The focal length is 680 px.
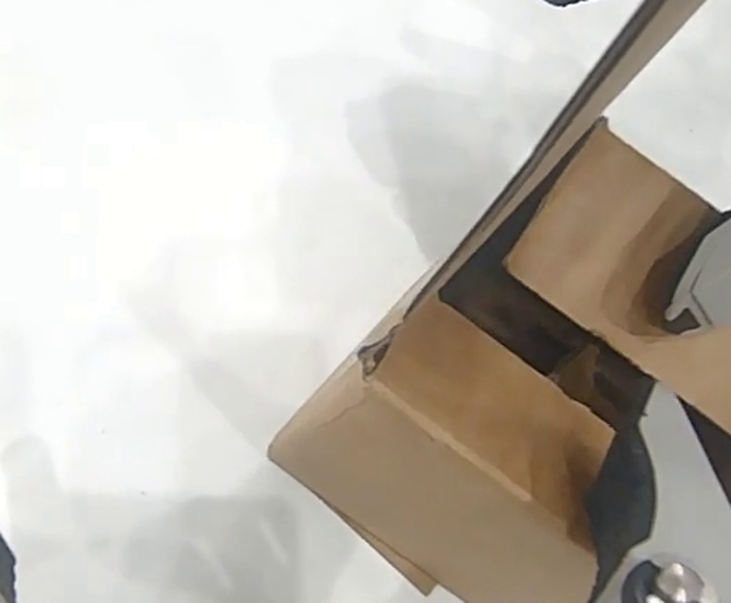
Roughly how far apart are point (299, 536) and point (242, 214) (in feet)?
0.32

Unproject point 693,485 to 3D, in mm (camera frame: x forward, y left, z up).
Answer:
(97, -46, -26)

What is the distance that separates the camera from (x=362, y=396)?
0.425 feet

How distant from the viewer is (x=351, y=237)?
8.42 inches

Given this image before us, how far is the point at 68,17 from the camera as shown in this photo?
21.4 cm

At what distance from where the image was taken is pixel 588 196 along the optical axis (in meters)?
0.14

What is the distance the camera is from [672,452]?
4.03 inches

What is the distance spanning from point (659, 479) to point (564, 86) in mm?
202

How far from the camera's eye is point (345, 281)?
0.21 m

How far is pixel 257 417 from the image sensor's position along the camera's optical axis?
0.600ft

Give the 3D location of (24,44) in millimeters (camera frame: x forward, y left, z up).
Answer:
(205, 106, 81)

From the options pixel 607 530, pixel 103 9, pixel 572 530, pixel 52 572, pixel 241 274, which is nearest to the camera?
pixel 607 530

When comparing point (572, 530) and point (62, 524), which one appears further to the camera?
point (62, 524)

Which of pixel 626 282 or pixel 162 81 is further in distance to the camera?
pixel 162 81

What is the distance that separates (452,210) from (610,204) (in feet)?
0.29

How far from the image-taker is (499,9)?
0.27 metres

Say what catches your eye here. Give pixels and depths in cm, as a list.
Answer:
- carton [450, 476]: 13.3 cm

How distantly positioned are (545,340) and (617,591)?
0.08 m
